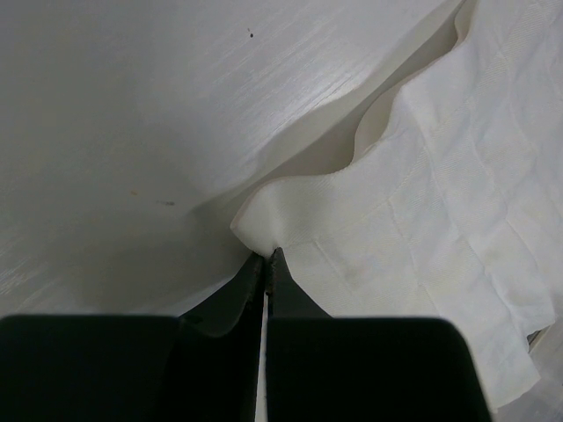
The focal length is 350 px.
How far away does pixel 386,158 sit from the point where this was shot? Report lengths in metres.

0.158

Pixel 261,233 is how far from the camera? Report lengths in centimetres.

14.0

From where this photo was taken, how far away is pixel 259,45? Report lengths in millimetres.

118

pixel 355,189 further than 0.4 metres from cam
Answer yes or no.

No.

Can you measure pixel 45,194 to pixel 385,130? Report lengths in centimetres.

12.9

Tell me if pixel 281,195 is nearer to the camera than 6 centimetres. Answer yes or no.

No.

